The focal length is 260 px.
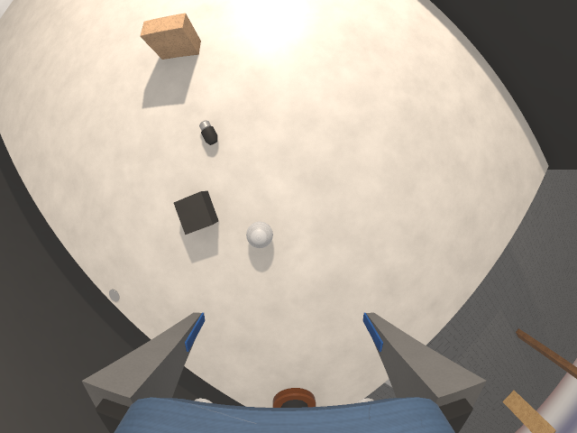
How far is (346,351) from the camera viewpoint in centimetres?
43.2

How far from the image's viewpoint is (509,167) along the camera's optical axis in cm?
40.1

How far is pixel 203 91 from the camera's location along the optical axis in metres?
0.37

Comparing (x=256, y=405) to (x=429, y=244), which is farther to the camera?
(x=256, y=405)

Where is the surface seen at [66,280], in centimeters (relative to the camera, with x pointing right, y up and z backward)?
(-66.1, -18.9, -54.5)

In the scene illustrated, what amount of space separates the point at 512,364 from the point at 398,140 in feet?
7.92

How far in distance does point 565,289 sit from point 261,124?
284.0cm

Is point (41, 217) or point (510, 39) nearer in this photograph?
point (510, 39)

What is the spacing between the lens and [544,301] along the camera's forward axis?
4.151ft

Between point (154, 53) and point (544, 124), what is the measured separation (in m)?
0.82

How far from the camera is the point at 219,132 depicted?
0.38m

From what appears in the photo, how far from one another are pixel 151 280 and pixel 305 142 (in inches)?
13.99

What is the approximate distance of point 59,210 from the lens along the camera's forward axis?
14.94 inches

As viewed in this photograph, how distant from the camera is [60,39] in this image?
1.076 feet

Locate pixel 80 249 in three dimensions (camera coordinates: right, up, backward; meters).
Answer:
(-0.413, -0.065, -0.391)

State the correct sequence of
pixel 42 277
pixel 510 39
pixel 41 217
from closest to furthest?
pixel 510 39
pixel 42 277
pixel 41 217

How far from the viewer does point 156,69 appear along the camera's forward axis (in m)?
0.36
